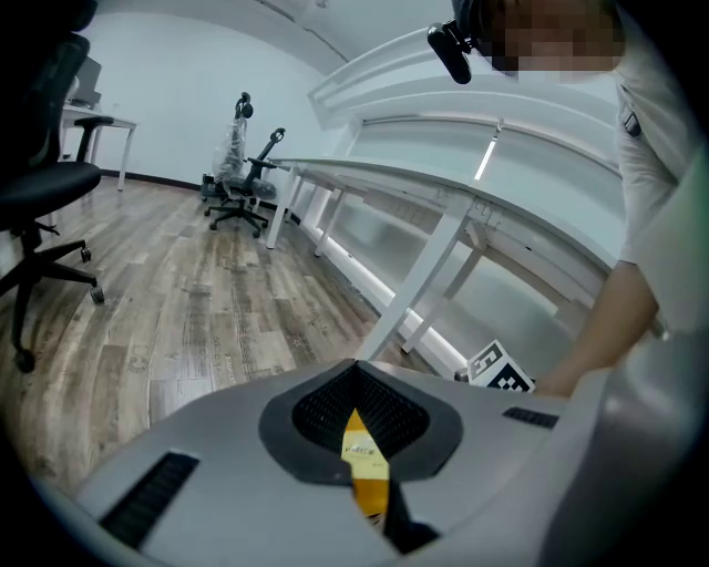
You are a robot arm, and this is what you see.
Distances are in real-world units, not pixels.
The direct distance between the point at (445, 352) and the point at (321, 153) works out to 10 ft.
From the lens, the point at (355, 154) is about 6 ft away.
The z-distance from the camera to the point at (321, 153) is 7 ft.
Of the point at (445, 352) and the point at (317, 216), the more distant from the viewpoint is the point at (317, 216).
